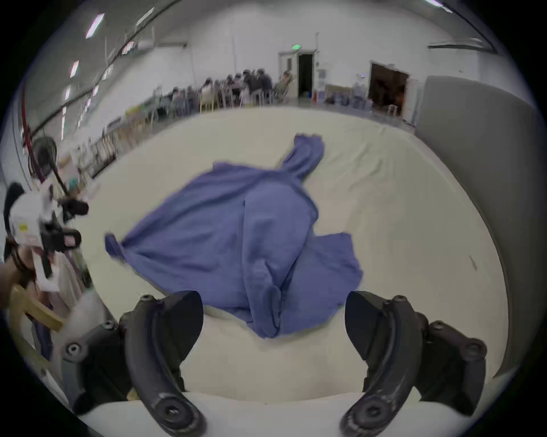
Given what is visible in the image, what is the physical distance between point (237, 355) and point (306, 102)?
639.3 cm

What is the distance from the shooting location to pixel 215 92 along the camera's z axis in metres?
4.03

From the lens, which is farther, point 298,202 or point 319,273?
point 298,202

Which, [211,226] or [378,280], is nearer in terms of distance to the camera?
[378,280]

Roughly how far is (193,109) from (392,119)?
7.39m

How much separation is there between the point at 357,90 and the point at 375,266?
21.954ft

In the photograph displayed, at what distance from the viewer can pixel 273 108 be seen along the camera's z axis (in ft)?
3.50

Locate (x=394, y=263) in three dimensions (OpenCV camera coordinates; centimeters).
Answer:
(19.6, 7.2, 20.8)

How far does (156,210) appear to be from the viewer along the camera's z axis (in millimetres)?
300

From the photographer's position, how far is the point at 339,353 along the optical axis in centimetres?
13.8

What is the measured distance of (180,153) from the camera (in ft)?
1.83

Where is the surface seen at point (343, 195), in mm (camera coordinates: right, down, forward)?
(149, -48, 322)

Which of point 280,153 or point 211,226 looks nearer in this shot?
point 211,226

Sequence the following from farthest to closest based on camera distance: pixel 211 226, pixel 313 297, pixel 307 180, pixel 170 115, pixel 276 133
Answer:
pixel 170 115
pixel 276 133
pixel 307 180
pixel 211 226
pixel 313 297

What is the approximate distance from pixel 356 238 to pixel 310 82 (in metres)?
7.39

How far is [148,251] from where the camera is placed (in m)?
0.24

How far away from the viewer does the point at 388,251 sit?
0.22 meters

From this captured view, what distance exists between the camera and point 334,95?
443.6 centimetres

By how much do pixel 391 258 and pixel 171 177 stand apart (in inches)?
23.02

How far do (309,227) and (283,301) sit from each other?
0.12 m

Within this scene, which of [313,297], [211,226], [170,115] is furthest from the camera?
[170,115]

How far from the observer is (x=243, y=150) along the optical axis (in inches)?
19.62

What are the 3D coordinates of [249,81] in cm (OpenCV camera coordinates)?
(-67.3, -386.2, 346.2)
